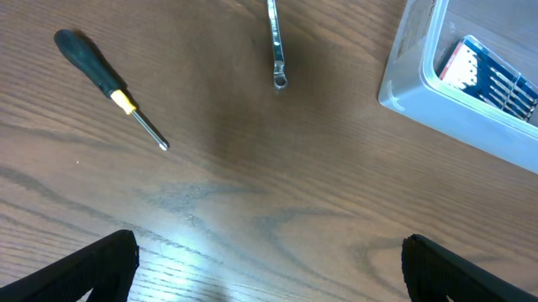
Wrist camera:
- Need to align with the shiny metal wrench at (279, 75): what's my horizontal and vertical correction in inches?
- right 0.4 inches / up 0.6 inches
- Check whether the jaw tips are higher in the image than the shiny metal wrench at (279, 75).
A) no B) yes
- A)
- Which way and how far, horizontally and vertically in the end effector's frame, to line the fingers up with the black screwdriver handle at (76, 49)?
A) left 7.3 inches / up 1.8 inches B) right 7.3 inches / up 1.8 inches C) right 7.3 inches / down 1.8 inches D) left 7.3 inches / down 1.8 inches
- A)
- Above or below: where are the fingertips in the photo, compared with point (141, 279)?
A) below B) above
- B)
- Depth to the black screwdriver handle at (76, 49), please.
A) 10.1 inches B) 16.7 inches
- A)
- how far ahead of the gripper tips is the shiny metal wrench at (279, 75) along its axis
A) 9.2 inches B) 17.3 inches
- A)
